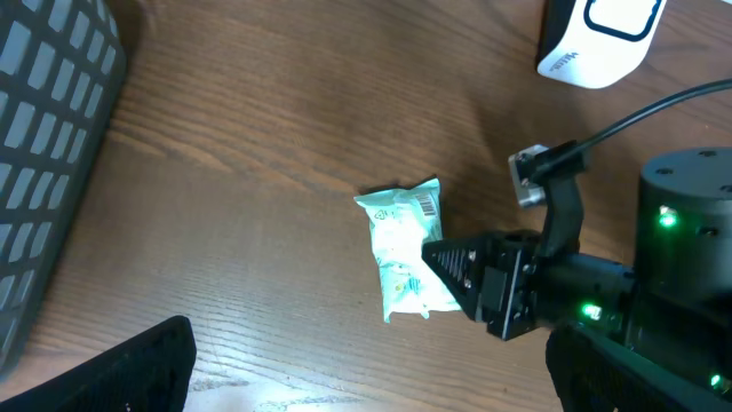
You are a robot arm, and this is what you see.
Can you tell me whether the spot at pixel (512, 58) or the spot at pixel (74, 100) is closer to the camera?
A) the spot at pixel (74, 100)
B) the spot at pixel (512, 58)
Answer: A
Find the distance between the spot at pixel (404, 157) and the camera.
A) 53.8 cm
B) 26.0 cm
C) 37.4 cm
D) 18.1 cm
Answer: C
What's the depth to the spot at pixel (244, 97)?
A) 35.1 cm
B) 17.5 cm
Answer: A
The spot at pixel (105, 49) nearer to the lens than the spot at pixel (201, 319)?
A) Yes
B) No
Answer: A
Estimate the camera's range to the spot at pixel (268, 189).
A) 35.0 cm
B) 64.3 cm
C) 19.0 cm
Answer: A
how far away is the spot at pixel (74, 100) from the spot at pixel (201, 319)
A) 43.5 cm
B) 20.0 cm
Answer: B
